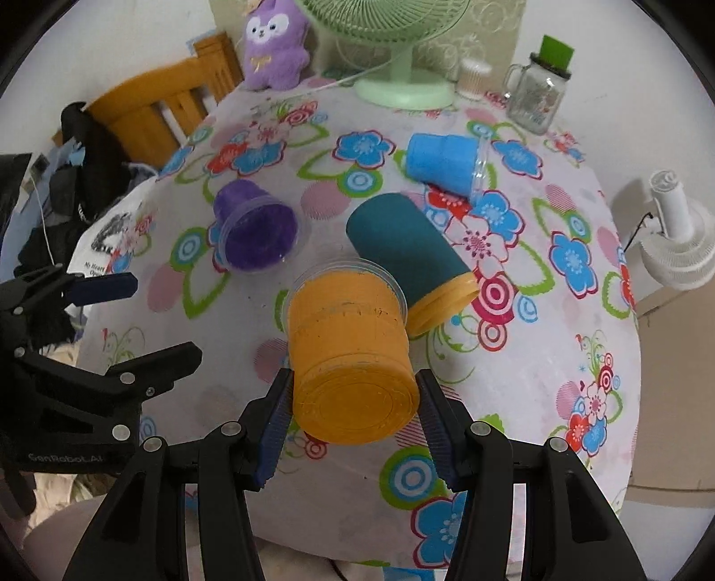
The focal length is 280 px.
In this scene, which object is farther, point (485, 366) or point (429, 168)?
point (429, 168)

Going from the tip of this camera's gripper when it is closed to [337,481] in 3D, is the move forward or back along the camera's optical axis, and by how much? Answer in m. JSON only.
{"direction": "forward", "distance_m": 0.054}

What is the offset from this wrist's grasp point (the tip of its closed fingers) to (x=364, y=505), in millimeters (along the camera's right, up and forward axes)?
(6, -120, 46)

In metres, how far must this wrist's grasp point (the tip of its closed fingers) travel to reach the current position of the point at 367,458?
0.102

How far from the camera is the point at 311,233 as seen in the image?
10.27 inches

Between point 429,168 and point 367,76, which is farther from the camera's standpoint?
point 367,76

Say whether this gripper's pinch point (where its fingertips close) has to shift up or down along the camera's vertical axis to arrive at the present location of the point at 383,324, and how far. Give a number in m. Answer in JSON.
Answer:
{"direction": "up", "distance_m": 0.028}

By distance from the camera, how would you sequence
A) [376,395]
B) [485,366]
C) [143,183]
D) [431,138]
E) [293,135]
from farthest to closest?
[143,183], [293,135], [431,138], [485,366], [376,395]

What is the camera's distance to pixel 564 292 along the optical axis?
0.228 meters

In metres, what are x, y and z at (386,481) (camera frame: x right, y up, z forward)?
(0.025, -0.137, 0.182)

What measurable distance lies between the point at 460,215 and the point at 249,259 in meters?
0.214

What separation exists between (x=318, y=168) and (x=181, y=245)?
184mm

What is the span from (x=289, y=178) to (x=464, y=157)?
194 mm

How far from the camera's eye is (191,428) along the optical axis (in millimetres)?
199

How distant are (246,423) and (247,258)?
0.177m

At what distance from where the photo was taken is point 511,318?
0.222m

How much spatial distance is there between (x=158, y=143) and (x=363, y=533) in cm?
102.6

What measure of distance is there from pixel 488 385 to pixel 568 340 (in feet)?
0.343

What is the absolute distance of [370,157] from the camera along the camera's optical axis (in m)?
0.297

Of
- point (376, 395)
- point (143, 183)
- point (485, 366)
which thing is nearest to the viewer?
point (376, 395)

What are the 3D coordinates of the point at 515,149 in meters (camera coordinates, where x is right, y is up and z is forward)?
(0.237, 0.230, 0.307)

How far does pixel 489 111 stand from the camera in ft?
1.133

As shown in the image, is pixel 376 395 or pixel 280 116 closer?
pixel 376 395

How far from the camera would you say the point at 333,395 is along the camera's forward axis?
0.105 metres

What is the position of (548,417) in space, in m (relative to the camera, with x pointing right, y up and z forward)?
(0.174, -0.101, 0.189)

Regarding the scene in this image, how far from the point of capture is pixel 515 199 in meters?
0.271

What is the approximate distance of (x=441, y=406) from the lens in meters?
0.090
